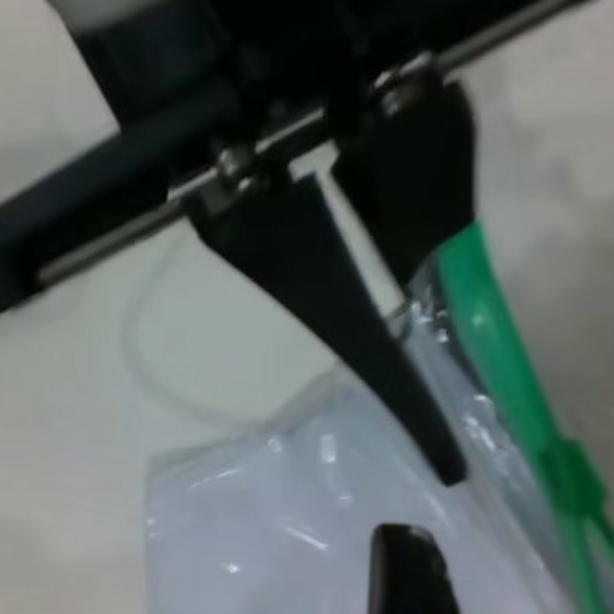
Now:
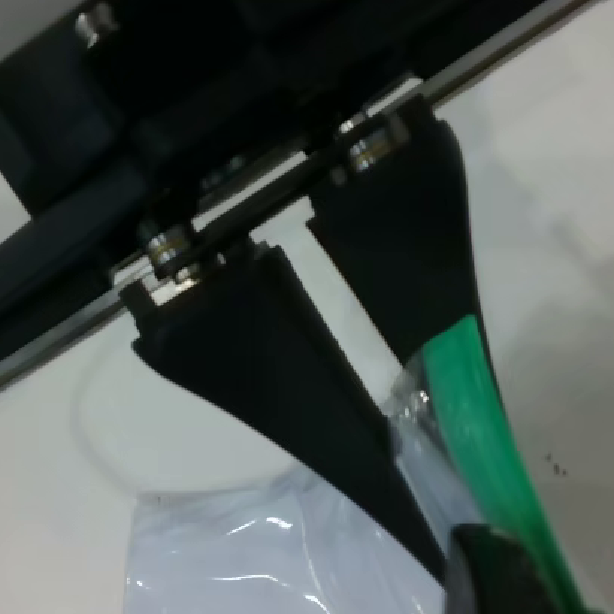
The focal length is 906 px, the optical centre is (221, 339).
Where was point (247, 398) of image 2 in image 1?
moved
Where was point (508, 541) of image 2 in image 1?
on the gripper
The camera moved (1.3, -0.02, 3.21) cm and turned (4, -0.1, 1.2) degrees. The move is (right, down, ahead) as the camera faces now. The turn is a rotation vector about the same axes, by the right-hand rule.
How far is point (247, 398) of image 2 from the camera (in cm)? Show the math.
In image 1: it moved, so can't triangulate
Estimated depth ~ 14.7 cm
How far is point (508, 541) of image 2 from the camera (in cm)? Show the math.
In image 1: it moves with the camera, so can't triangulate
Estimated depth ~ 11.7 cm
